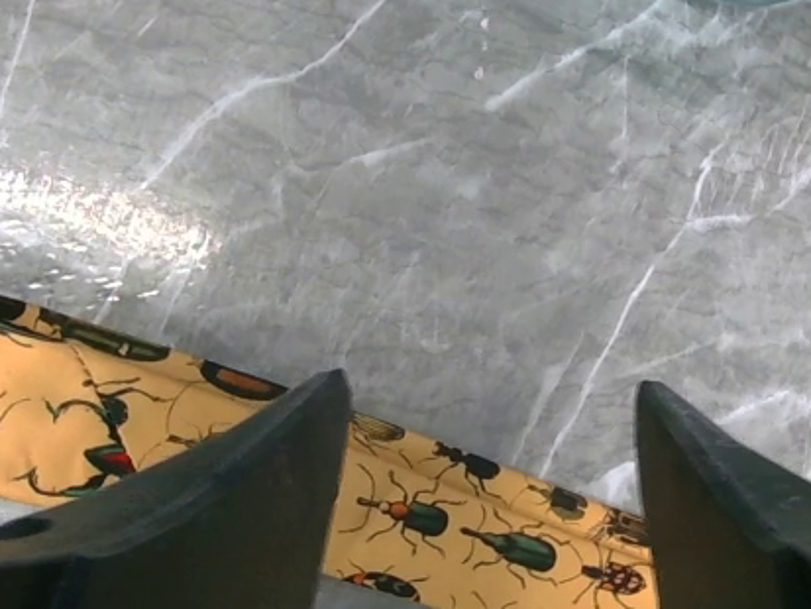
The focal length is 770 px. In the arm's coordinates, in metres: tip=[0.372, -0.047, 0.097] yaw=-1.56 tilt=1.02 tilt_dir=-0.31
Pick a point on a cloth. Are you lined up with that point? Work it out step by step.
Cloth: at (32, 405)
Spot straight below the gripper: (372, 380)
Offset right in the image ≈ -0.083 m
Offset up in the image ≈ -0.004 m
Image right, in the arm's axes = (cos(yaw), sin(yaw)) = (cos(-1.56), sin(-1.56)) = (0.011, -1.000)
Image up, in the arm's axes = (-sin(yaw), cos(yaw)) = (1.000, 0.011)
Move = offset right · image right + offset up · image up = -0.083 · (0.011, -1.000) + (-0.004) · (1.000, 0.011) = (-0.005, 0.083) m
Goal = tip + move = (0.372, -0.047) + (-0.005, 0.083) = (0.367, 0.036) m
Distance to move = √((-0.005)² + 0.083²) = 0.083 m
Lined up (within 0.02 m)? 0.083 ≥ 0.02, so no
